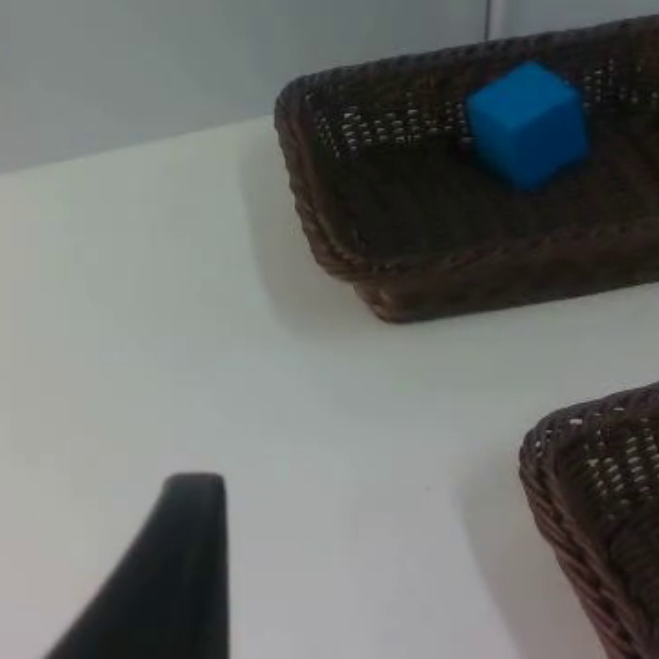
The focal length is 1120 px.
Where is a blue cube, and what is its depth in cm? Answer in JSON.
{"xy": [528, 123], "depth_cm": 67.1}
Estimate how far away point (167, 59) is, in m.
0.759
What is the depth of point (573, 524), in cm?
48.3
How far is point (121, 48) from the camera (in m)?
0.745
